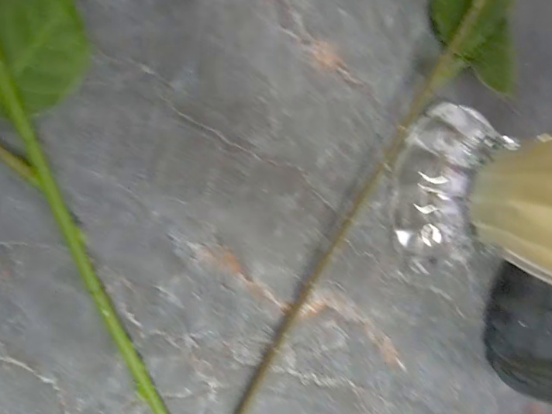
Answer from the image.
the spot at <493, 258> distance to camera = 0.39 m
the spot at <276, 210> distance to camera = 0.24 m
sensor-to-spot at <274, 76> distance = 0.23 m
